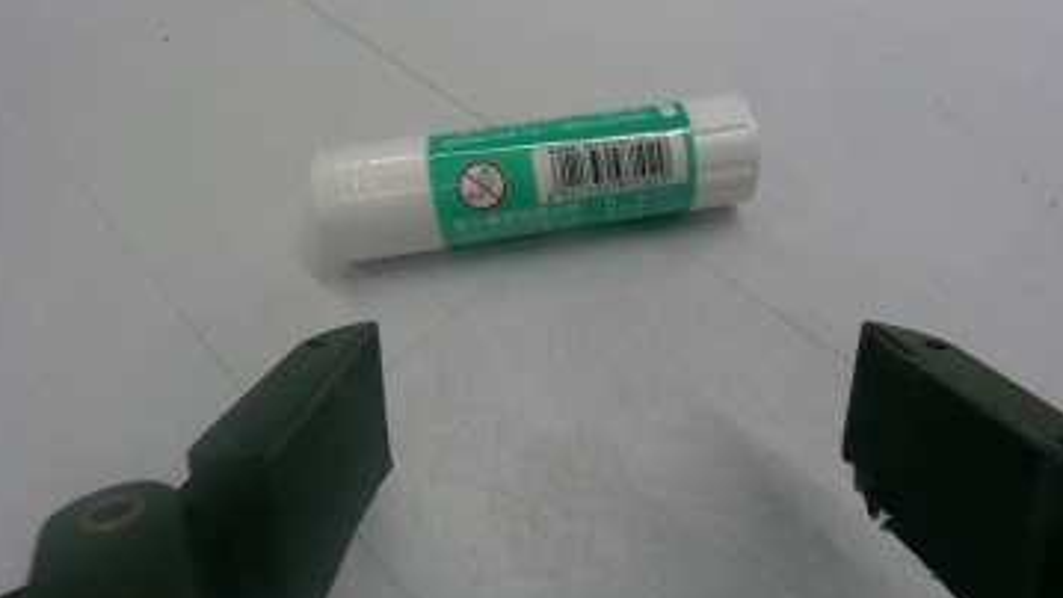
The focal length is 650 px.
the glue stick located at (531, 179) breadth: 0.02 meters
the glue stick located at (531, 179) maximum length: 0.10 meters
